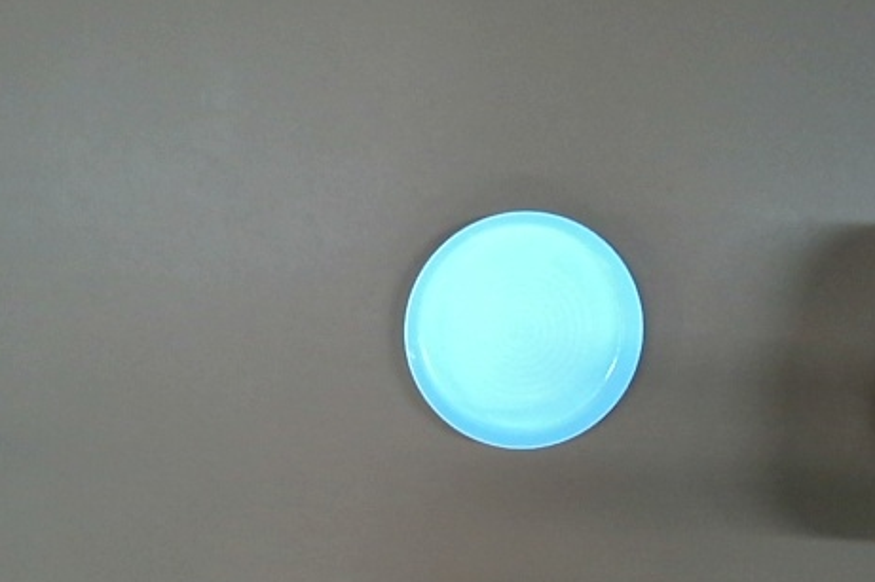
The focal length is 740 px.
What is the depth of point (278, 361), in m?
0.603
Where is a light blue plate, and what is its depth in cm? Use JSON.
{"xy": [526, 306], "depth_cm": 58.7}
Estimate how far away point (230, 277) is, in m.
0.593
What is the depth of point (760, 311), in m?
0.586
